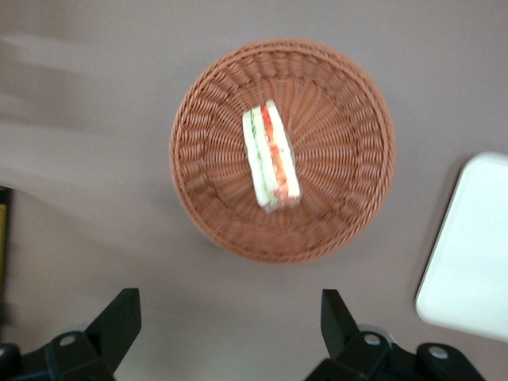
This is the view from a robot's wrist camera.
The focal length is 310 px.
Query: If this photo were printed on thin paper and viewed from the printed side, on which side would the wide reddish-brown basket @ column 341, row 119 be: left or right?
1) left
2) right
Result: 2
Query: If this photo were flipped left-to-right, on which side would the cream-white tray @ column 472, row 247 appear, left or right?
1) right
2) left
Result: 2
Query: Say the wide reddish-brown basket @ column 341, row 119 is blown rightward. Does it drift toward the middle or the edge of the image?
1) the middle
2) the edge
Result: 2
